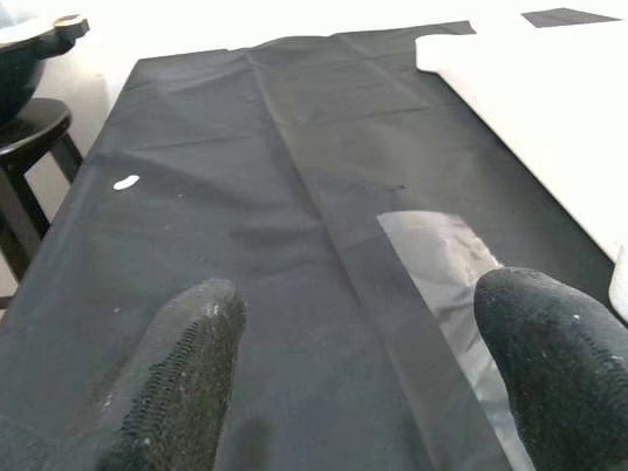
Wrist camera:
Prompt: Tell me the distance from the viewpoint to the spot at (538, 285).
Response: About 3.4 in from the camera.

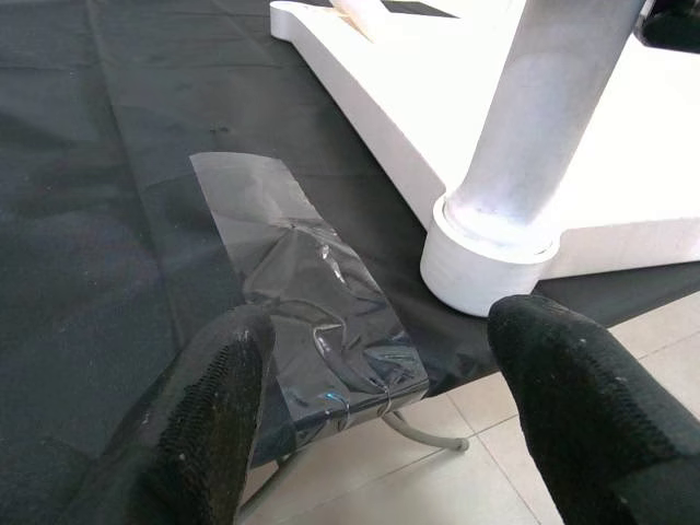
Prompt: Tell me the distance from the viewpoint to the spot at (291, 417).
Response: About 5.5 in from the camera.

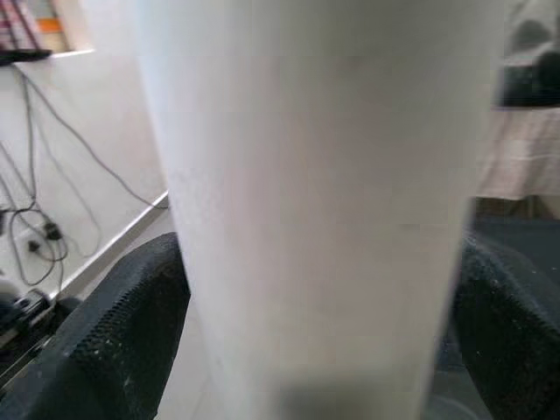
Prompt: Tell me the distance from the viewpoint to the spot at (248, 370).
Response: About 2.7 in from the camera.

